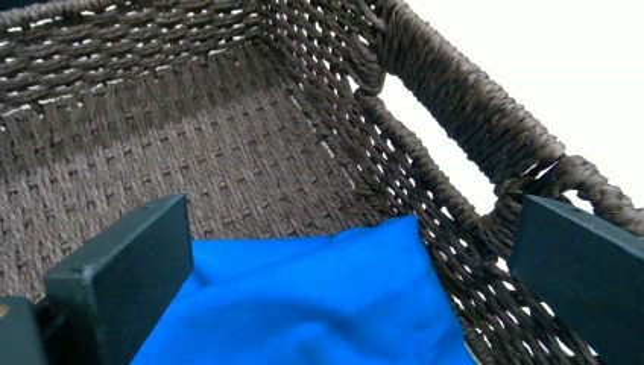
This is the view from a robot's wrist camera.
Work out whether the point at (196,95) or the blue cloth at (319,303) is the more distant one. Answer in a sentence. The more distant is the point at (196,95).
What is the true 3D distance from the blue cloth at (319,303) to the point at (495,330)? Tell me briefly. Approximately 0.090 m.
Can you tell me which is farther away, the point at (579,44) or the point at (207,82)? Tell me briefly. the point at (579,44)
Along the viewing direction, how far away is the point at (495,330)? Tell me briefly. Looks like 0.162 m.
What's the straight distance from the point at (506,321) over to the point at (579,44)? Answer in a sentence. I'd say 0.315 m.
Give me the range from the camera to the point at (204,263). Tell me briefly. 0.167 m from the camera.
Tell me the distance from the viewpoint to the point at (506,321). Tell me briefly. 0.151 m, roughly.
